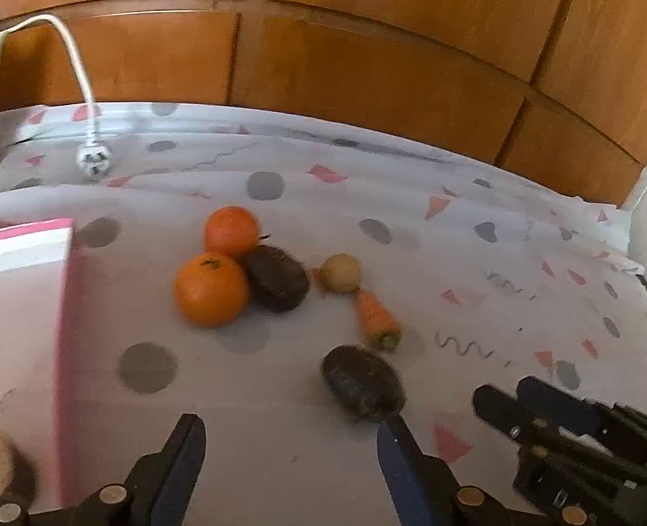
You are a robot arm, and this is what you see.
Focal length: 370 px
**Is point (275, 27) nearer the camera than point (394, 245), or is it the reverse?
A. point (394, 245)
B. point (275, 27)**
A

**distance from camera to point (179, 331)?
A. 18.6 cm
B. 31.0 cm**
A

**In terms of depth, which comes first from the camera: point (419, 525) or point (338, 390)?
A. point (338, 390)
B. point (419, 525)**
B

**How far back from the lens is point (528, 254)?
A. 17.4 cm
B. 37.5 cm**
B

